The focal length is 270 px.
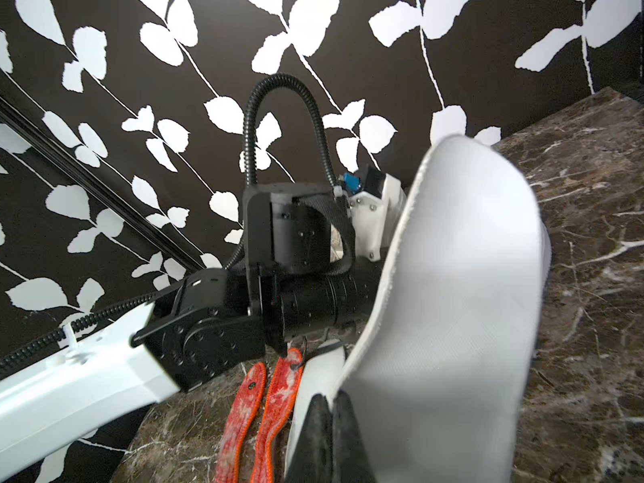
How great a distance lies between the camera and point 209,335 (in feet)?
0.604

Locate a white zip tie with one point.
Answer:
(69,334)

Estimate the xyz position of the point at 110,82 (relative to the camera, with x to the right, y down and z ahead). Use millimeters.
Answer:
(-461, -324, 605)

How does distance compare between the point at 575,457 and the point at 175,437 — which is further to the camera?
the point at 175,437

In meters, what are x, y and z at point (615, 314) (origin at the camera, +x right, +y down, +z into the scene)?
(0.292, 0.068, 0.263)

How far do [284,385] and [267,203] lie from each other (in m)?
0.361

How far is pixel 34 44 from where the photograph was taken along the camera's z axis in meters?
0.578

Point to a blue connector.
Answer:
[348,182]

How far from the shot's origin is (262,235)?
0.630 ft

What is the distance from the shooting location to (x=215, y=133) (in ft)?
2.116

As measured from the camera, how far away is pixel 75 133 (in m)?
0.707

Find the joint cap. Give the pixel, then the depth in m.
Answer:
(202,334), 0.183 m

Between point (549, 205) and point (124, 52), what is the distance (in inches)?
31.74

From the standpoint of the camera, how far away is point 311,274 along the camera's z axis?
22.0 cm

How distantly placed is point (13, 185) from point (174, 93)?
410 millimetres

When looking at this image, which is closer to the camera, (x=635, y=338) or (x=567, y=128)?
(x=635, y=338)

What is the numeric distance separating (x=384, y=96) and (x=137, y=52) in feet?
1.645

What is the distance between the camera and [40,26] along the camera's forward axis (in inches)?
21.84

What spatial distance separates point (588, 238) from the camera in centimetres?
32.4

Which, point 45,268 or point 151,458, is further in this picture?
point 45,268
